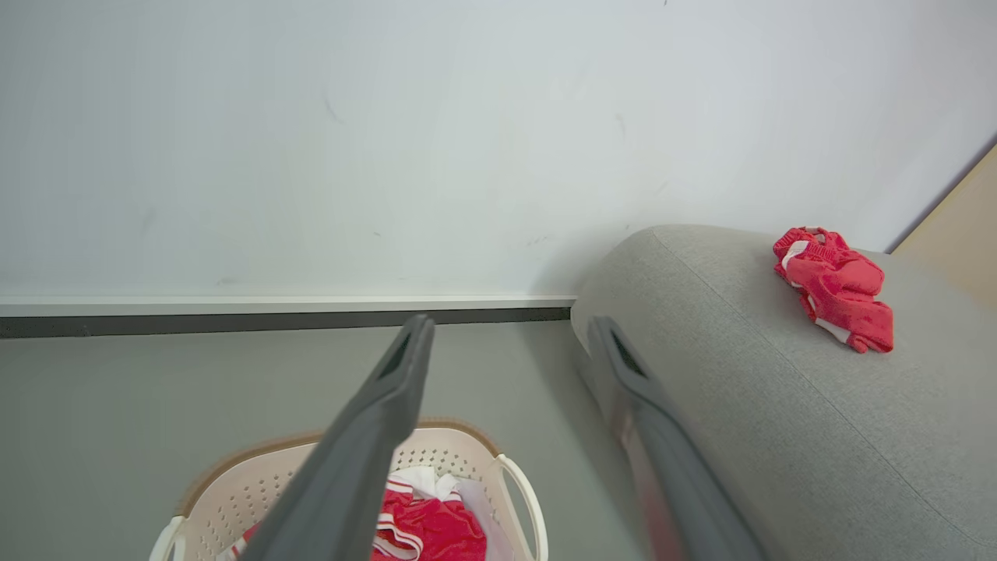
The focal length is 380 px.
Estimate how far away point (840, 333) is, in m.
0.42
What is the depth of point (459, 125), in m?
0.52
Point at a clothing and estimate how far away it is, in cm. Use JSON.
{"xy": [836, 279], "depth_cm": 42.9}
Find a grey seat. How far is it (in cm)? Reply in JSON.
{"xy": [846, 435], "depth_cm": 36.1}
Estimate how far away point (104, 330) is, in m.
0.52
